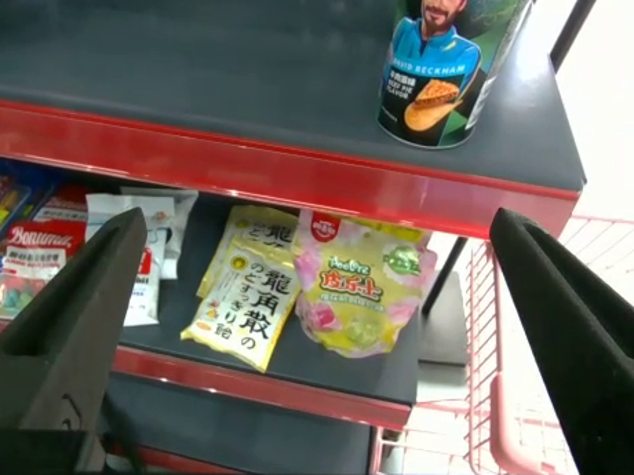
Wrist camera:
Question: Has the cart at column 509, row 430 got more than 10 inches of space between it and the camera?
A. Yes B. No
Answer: A

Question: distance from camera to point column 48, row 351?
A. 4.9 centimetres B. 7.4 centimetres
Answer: B

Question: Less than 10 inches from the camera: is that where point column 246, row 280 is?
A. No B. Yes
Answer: A

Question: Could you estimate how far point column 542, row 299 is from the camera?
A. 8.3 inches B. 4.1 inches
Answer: B

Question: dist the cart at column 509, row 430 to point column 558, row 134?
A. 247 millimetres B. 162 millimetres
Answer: A

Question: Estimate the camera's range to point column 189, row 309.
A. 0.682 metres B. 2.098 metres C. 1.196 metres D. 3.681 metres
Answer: A

